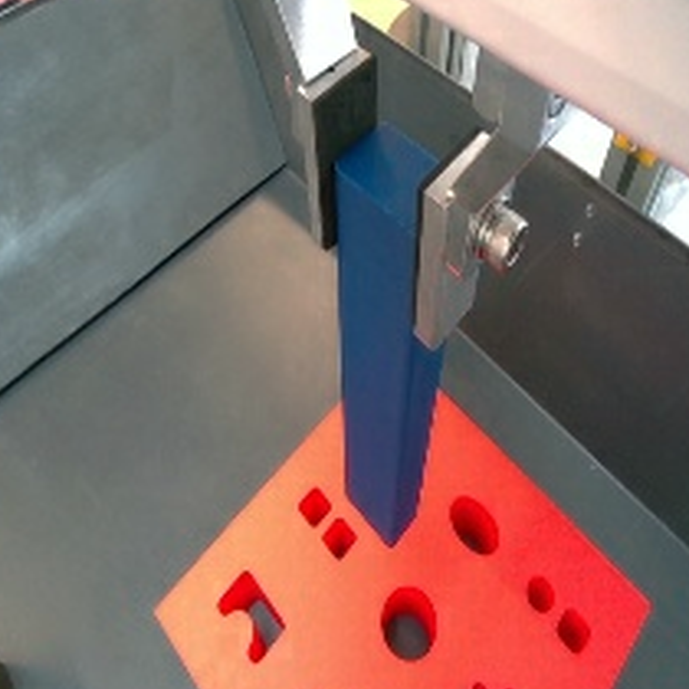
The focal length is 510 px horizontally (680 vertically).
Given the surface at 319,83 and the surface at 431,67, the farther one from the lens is the surface at 431,67.
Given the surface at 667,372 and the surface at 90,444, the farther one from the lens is the surface at 90,444.
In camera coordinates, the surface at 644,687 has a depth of 33.6 cm.
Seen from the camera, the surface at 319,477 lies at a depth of 36.2 cm.
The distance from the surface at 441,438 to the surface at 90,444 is 29.5 cm.
